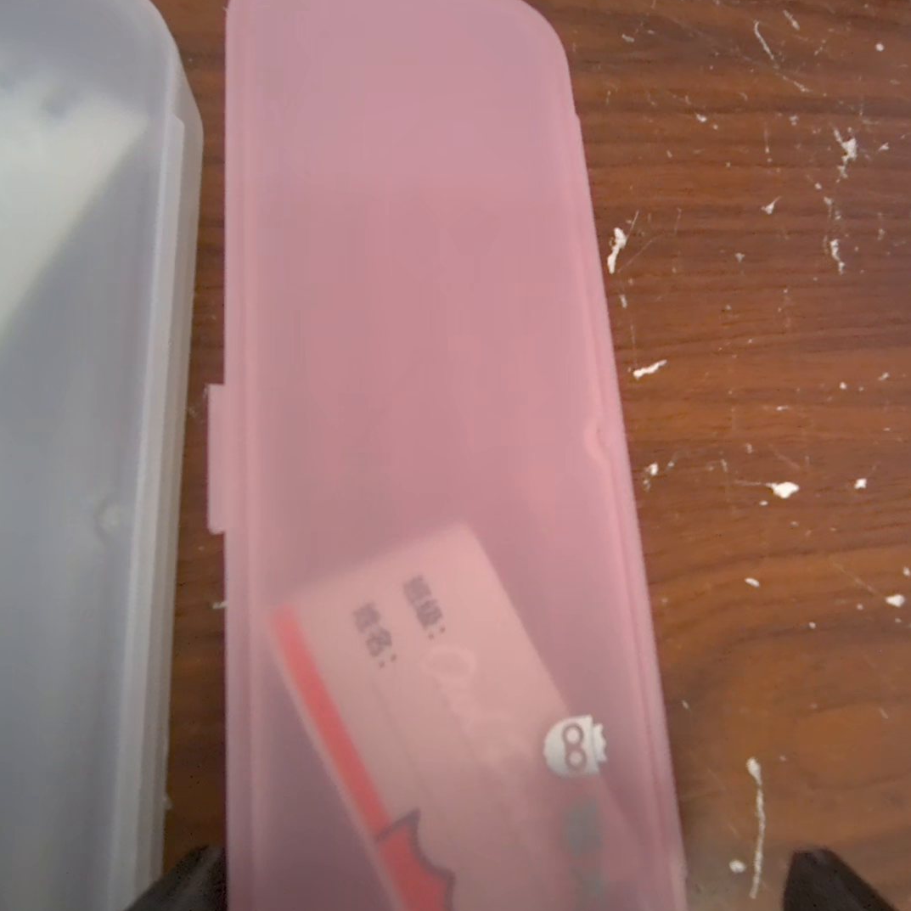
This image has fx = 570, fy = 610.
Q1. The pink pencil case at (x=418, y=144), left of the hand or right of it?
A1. left

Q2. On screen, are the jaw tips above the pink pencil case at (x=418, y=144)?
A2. no

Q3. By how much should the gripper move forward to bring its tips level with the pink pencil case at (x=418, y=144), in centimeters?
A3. 8.7

